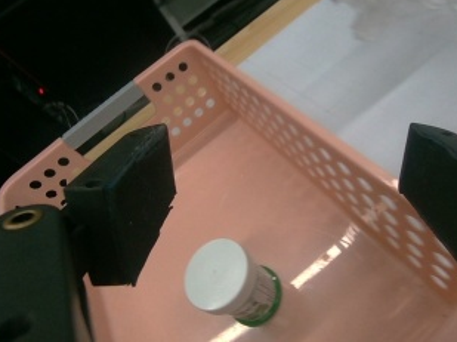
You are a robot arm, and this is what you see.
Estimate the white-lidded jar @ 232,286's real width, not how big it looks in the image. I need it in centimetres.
Roughly 3.4 cm.

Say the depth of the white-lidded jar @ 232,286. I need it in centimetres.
About 17.1 cm from the camera.

